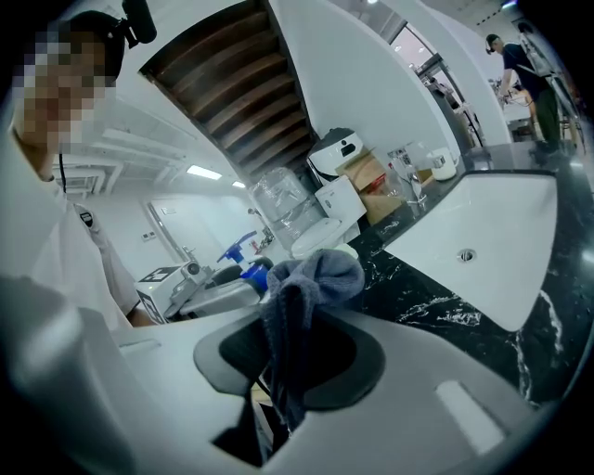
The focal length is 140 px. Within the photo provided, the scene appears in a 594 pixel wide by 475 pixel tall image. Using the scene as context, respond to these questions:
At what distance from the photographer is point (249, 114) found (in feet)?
4.485

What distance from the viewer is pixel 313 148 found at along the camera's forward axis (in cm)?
129.2

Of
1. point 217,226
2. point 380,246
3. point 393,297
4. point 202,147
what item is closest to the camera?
point 393,297

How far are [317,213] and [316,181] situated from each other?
49.8 centimetres

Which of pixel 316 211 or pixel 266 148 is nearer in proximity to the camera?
pixel 316 211

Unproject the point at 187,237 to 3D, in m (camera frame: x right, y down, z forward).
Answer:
(-1.697, 0.066, 1.932)

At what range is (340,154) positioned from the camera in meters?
1.144

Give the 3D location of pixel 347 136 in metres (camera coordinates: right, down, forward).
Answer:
(0.503, -0.902, 1.113)

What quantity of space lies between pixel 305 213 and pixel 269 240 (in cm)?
333.2

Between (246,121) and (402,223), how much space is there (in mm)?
1941

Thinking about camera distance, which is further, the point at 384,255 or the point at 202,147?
the point at 202,147

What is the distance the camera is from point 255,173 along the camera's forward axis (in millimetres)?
2149

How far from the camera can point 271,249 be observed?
3902 millimetres

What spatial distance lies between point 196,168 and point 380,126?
2805 millimetres

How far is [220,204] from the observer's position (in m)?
3.622

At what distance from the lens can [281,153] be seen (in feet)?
6.957

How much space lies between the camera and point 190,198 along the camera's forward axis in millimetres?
2536

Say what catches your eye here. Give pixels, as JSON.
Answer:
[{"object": "crumpled blue-grey cloth", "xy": [311, 277]}]
